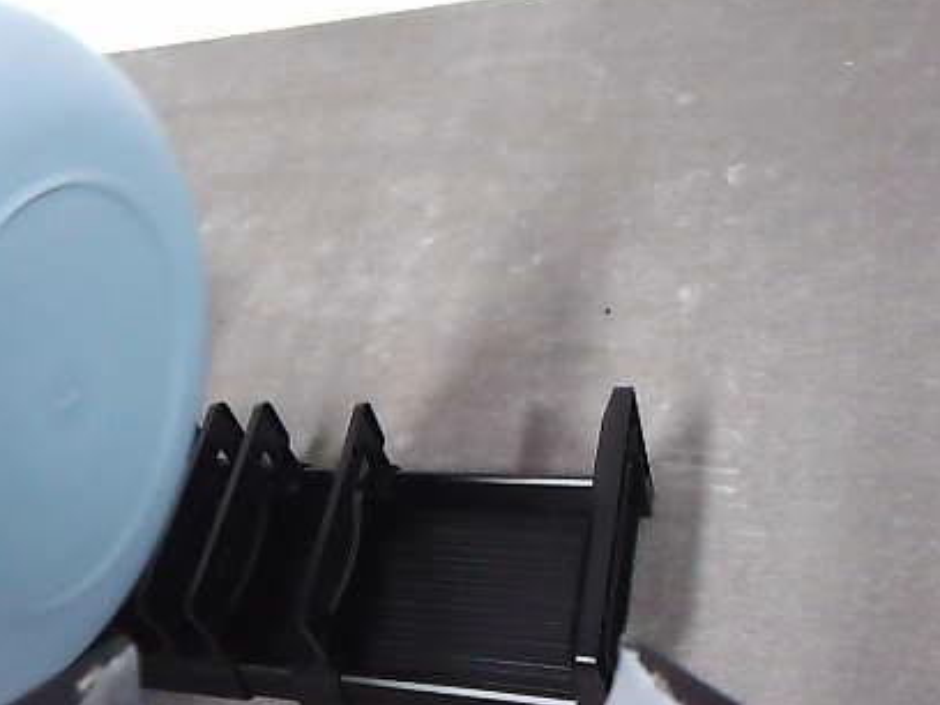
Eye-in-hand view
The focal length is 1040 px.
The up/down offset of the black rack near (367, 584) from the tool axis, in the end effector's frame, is 15 centimetres down.
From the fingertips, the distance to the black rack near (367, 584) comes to 34 centimetres.
